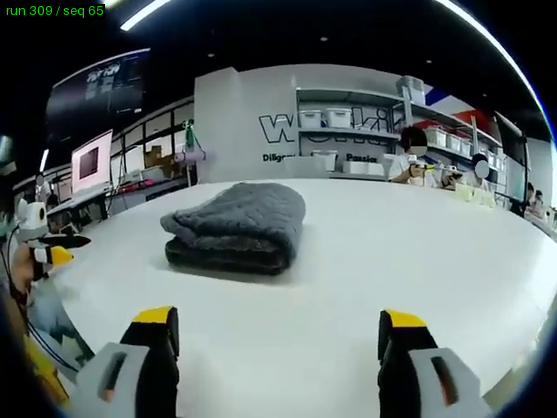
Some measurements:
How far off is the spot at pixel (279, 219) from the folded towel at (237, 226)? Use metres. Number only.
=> 0.051
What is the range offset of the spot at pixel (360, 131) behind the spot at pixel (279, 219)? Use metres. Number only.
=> 1.714
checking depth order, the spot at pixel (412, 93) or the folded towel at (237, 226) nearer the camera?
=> folded towel at (237, 226)
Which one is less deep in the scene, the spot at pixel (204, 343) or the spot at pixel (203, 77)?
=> spot at pixel (204, 343)
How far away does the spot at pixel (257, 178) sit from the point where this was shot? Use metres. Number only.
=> 2.962
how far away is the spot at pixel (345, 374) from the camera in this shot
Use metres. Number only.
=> 0.087
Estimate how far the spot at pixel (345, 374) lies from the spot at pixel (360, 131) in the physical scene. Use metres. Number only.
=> 2.423
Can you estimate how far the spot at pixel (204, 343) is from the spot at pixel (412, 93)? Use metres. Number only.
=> 3.282
